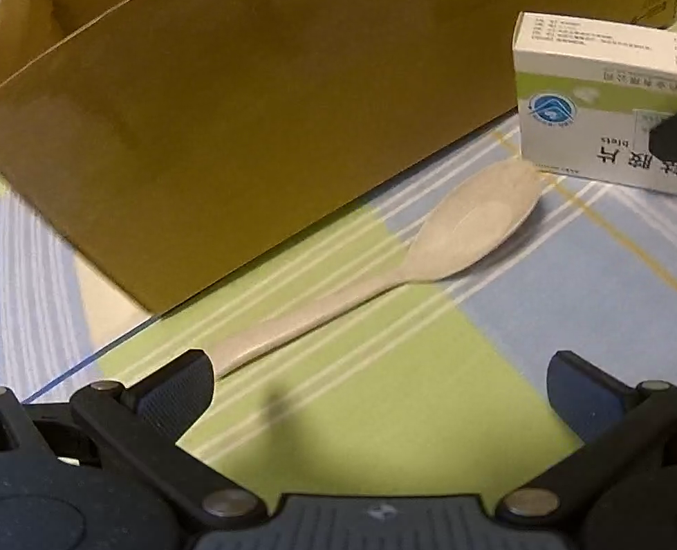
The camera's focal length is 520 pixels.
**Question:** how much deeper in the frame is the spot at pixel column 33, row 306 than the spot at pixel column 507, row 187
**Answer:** approx. 4.6 cm

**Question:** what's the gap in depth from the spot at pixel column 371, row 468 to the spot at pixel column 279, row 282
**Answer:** approx. 5.0 cm

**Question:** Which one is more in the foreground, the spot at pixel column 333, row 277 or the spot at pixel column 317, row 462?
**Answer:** the spot at pixel column 317, row 462

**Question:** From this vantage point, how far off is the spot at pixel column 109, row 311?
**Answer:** approx. 23.5 cm

